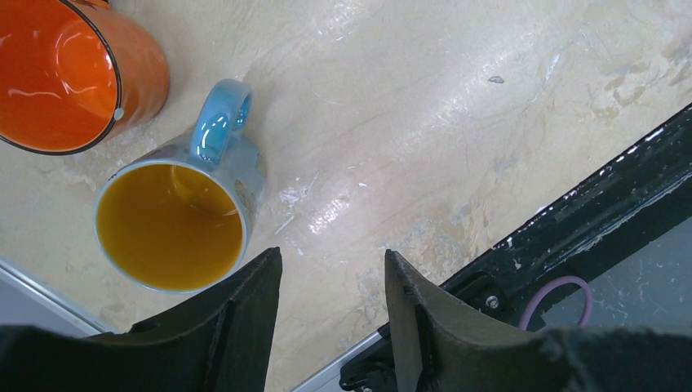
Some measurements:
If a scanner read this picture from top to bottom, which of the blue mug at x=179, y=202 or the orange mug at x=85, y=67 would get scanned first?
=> the orange mug
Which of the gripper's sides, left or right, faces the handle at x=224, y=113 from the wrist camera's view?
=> left
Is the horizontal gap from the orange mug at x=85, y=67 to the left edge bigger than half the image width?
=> no
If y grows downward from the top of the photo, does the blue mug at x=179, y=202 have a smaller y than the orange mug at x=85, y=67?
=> no
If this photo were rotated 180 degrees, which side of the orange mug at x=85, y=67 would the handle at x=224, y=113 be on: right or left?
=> left
